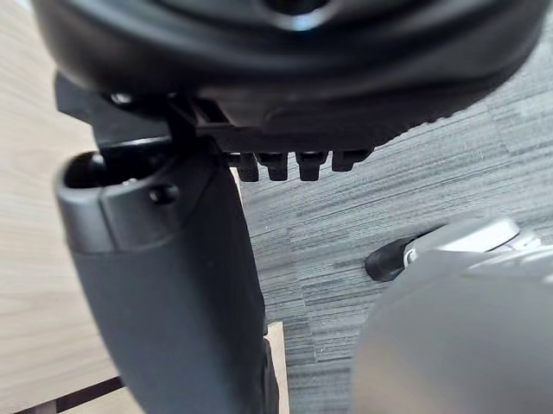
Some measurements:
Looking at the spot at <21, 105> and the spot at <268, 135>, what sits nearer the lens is the spot at <268, 135>.
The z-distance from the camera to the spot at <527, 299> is 8.2 cm.
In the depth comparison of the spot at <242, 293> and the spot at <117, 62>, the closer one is the spot at <117, 62>.
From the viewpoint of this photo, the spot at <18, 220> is 25.0 cm away.
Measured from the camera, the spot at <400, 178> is 59.1 cm away.
